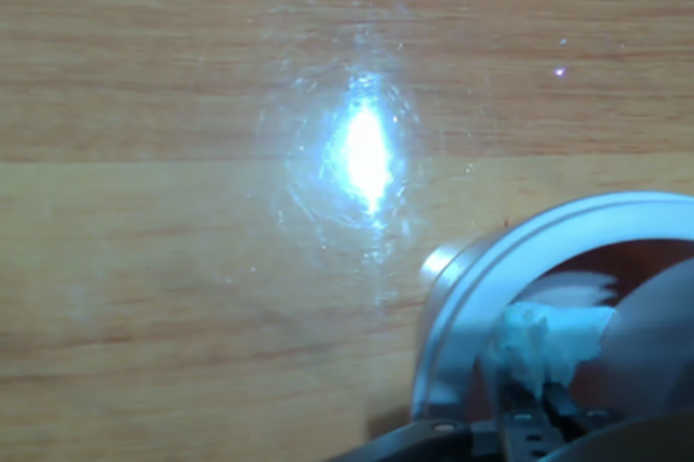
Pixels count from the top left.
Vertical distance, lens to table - 35.5 centimeters.
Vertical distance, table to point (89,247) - 0.0 centimeters.
